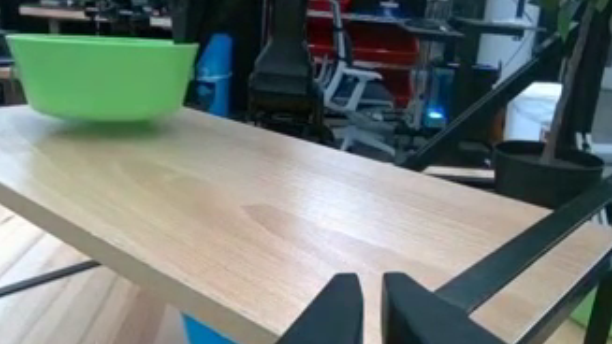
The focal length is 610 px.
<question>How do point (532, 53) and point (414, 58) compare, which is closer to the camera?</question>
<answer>Point (532, 53).</answer>
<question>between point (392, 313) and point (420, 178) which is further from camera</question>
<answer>Point (420, 178).</answer>
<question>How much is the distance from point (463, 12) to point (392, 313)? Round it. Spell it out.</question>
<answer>Three hundred seventy-four centimetres.</answer>
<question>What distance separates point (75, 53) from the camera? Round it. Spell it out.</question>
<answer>Thirty-six centimetres.</answer>
